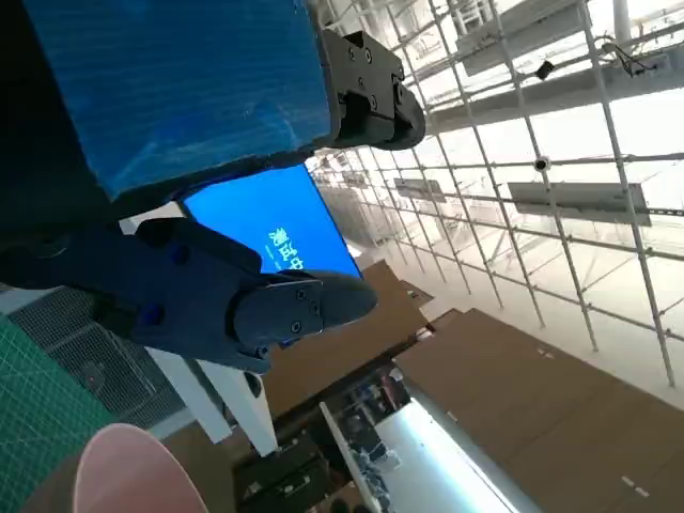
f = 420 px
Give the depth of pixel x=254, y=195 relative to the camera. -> 1.19 metres.
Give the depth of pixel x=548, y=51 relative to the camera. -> 2.59 metres.
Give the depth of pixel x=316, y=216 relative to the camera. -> 1.29 metres.
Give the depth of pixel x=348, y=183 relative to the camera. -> 5.51 metres.
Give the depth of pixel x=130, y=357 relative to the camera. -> 1.23 metres.
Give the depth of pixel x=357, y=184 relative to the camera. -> 5.52 metres.
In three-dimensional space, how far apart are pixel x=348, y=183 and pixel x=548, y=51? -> 3.17 metres.
